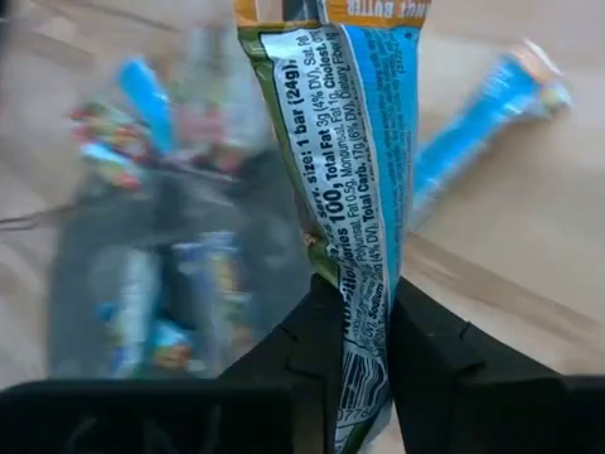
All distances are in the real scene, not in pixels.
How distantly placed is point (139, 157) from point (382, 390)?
32.1 centimetres

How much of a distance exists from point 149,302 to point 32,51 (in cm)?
38.9

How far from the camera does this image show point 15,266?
1.625 ft

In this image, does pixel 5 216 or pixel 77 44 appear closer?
pixel 77 44

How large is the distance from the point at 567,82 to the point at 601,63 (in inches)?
0.69

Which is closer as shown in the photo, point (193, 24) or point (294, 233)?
point (294, 233)

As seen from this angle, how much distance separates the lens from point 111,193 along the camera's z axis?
1.330 feet

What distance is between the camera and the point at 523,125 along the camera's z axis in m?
0.224

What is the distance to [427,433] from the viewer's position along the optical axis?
71 mm

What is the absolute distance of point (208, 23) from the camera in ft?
1.175

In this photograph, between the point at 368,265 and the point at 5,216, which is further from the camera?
the point at 5,216

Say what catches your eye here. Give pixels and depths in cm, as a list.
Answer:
- granola bar [338, 150]: 8.2 cm

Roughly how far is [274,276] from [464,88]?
0.178 m

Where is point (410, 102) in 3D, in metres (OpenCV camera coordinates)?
(0.022, -0.026, 0.084)

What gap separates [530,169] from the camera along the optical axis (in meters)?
0.221

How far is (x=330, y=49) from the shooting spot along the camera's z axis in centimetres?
8.0

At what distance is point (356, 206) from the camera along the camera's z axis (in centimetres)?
8.4

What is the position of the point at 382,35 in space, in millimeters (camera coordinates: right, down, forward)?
(16, -38, 81)
